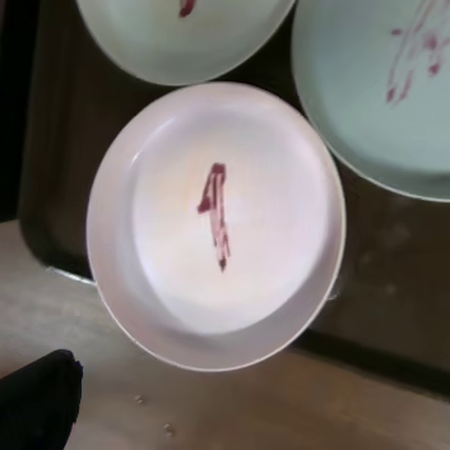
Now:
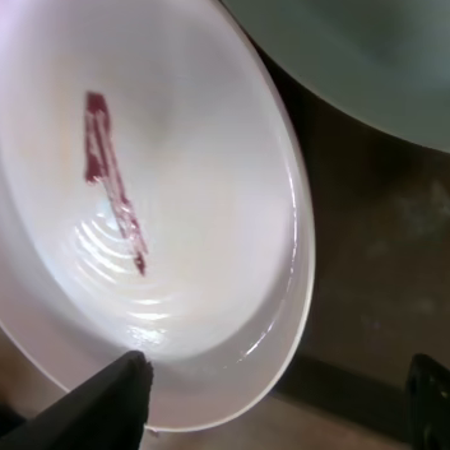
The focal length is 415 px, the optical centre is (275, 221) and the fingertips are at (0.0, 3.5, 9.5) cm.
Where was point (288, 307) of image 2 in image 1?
[321, 285]
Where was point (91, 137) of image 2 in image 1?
[209, 186]
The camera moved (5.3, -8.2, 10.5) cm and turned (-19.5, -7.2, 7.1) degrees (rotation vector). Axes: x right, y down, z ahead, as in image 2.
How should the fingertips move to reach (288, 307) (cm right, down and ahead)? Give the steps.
In image 1: (321, 285)
Lens distortion: small
With the camera's turn undone = (321, 285) rotated by (19.5, 7.2, -7.1) degrees = (375, 133)
Parallax in y = 133 - 307 = -174 px
Pixels from centre = 133 - 221 = -88 px
Depth = (focal length × move down - pixels from centre × move ahead) / parallax = (415 × (-8.2) - (-88) × 10.5) / (-174) = (-3403 - (-924)) / (-174) = -2479 / (-174) = 14.2 cm
Right of the camera = (x - centre x) × depth / focal length = (288 - 275) × 14.2 / 415 = 0.4 cm
Down from the camera = (y - centre y) × depth / focal length = (307 - 221) × 14.2 / 415 = 2.9 cm
Offset = (right, down, depth) - fingertips = (0.4, 2.9, 14.2) - (0.0, 3.5, 9.5) = (0.4, -0.6, 4.7) cm
Between the fingers? no
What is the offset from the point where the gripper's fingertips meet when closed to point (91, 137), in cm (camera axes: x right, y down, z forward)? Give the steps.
In image 1: (209, 186)
Lens distortion: small
With the camera's turn undone = (209, 186) rotated by (19.5, 7.2, -7.1) degrees = (245, 41)
Parallax in x = 245 - 91 = 154 px
Pixels from centre = 245 - 275 = -30 px
Depth = (focal length × move right - pixels from centre × move ahead) / parallax = (415 × 5.3 - (-30) × 10.5) / 154 = (2199.5 - (-315)) / 154 = 2514.5 / 154 = 16.3 cm
Right of the camera = (x - centre x) × depth / focal length = (91 - 275) × 16.3 / 415 = -7.2 cm
Down from the camera = (y - centre y) × depth / focal length = (137 - 221) × 16.3 / 415 = -3.3 cm
Offset = (right, down, depth) - fingertips = (-7.2, -3.3, 16.3) - (0.0, 3.5, 9.5) = (-7.2, -6.8, 6.8) cm
Between the fingers? no
